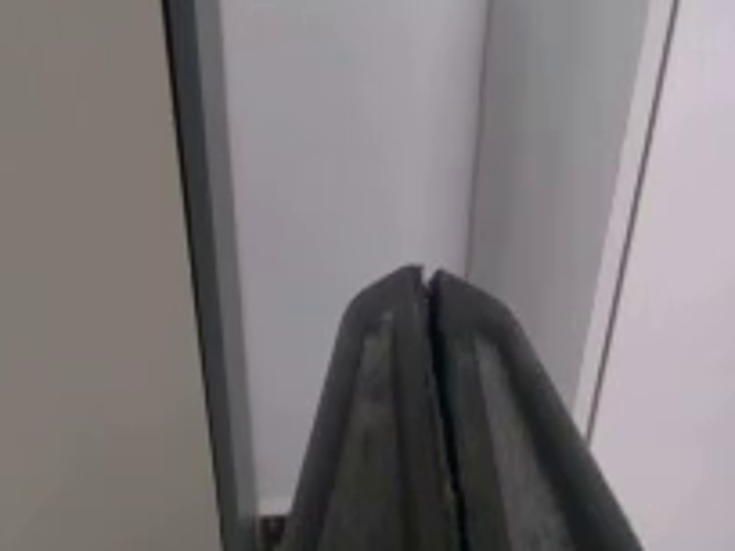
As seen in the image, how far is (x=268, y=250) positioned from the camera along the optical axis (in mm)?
884

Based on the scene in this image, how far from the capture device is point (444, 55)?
798mm

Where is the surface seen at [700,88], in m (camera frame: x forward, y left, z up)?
(0.493, -0.136, 0.076)

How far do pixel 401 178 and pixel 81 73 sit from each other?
40.5 cm

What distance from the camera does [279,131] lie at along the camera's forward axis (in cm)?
81.9

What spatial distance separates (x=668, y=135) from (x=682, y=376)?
14.9cm

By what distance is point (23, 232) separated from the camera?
51.2 cm

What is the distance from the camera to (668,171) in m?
0.517

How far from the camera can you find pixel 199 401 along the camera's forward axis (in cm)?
58.6

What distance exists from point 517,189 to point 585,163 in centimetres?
14.4

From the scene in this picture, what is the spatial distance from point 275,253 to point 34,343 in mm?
351

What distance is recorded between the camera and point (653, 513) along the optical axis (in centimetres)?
67.0

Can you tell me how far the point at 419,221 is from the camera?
0.881 m

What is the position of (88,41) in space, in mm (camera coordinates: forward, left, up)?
(464, 110, 91)

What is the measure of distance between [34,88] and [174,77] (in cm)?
5.6

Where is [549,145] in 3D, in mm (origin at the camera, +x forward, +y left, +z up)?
(630, -95, 67)

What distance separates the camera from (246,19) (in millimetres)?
765
